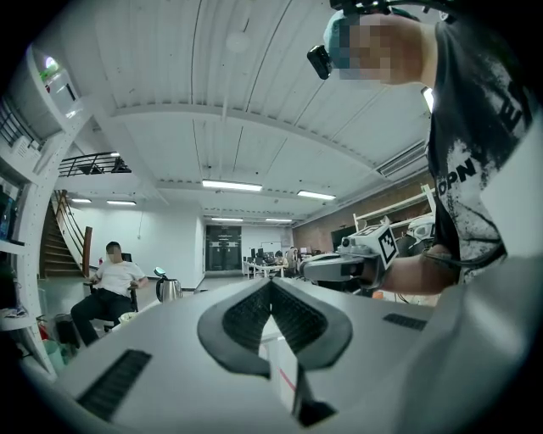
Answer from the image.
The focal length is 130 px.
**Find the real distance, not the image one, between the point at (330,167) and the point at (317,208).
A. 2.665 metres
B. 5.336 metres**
A

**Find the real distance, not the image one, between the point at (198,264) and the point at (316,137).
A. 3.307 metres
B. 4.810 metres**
B

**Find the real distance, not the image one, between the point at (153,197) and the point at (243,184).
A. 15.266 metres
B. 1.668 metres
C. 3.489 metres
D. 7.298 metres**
C

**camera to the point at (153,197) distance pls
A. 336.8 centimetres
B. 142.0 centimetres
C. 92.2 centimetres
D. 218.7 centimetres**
A

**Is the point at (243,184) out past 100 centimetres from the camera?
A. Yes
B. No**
A

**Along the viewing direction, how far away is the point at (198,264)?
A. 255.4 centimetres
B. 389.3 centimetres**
B

